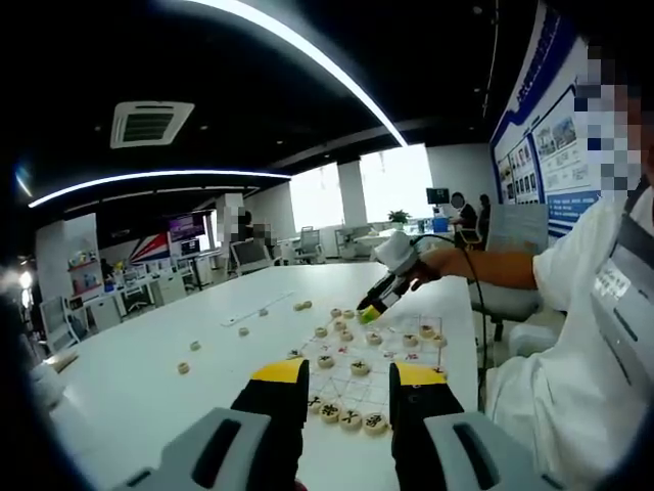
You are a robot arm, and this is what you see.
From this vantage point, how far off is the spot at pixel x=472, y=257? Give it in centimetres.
approx. 41 cm
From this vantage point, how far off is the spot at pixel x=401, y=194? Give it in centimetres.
approx. 452 cm
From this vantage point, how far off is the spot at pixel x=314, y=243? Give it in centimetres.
approx. 463 cm
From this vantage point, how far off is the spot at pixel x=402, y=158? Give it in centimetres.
approx. 433 cm
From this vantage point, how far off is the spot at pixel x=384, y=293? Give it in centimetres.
approx. 44 cm
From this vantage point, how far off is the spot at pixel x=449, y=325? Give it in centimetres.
approx. 38 cm
